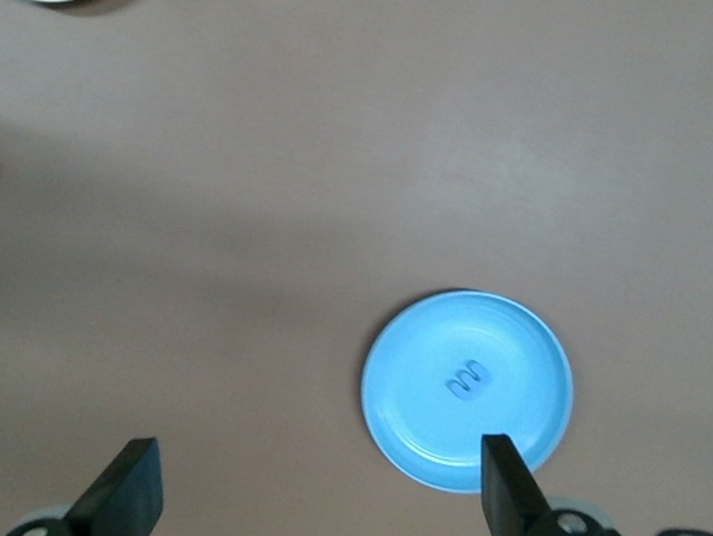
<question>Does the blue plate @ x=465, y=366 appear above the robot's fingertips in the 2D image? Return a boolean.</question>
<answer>True</answer>
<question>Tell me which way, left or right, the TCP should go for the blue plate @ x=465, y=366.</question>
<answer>right</answer>
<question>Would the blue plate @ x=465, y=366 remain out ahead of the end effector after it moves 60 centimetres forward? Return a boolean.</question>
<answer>False</answer>
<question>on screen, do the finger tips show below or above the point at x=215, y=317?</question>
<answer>Below</answer>
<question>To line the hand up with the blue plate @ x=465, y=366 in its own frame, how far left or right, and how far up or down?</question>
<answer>Right by 11.9 centimetres, down by 10.0 centimetres</answer>
